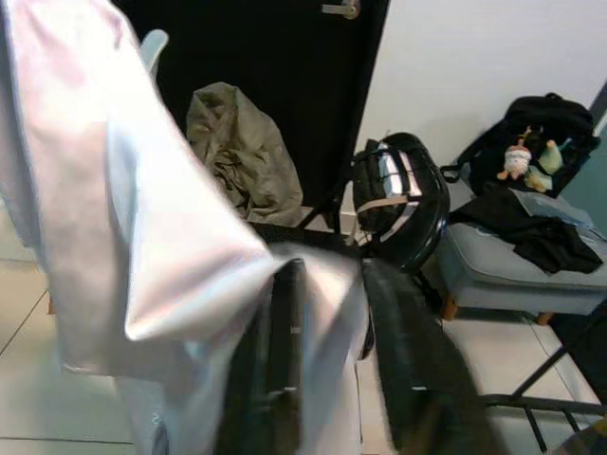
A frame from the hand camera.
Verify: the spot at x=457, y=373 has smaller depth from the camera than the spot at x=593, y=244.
yes
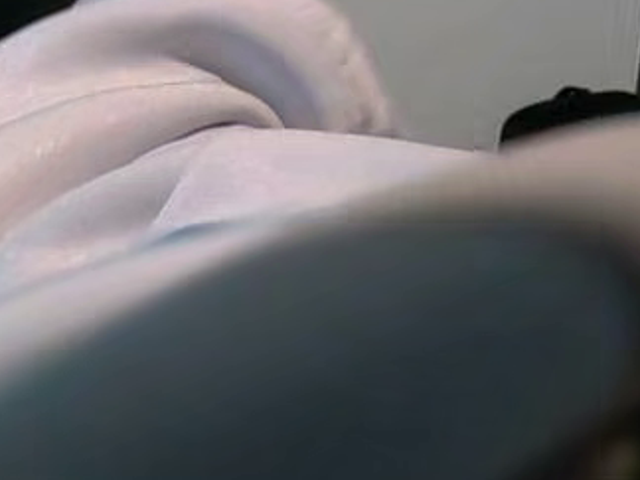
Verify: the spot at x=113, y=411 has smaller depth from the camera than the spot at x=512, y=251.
yes
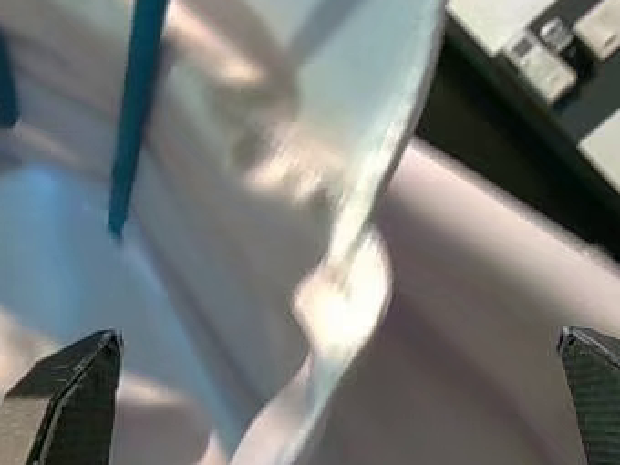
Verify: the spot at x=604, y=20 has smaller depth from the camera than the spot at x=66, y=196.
no
